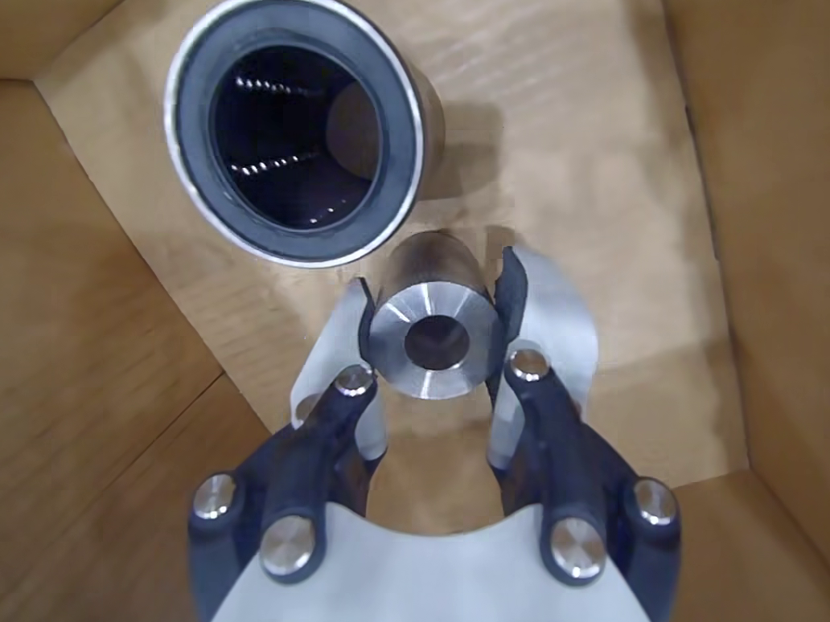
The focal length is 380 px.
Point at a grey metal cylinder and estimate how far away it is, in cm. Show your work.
Position in the image: (436, 331)
Edge pixels: (374, 315), (497, 315)
Size in pixels = 497 - 374 = 123 px
Actual size ~ 3.1 cm
Distance from the camera = focal length * actual size / size in pixels = 380 * 3.1 / 123 = 9.6 cm
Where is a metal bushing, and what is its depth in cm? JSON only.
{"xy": [304, 137], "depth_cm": 11.3}
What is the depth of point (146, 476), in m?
0.13
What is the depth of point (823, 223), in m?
0.09
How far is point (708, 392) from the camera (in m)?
0.16
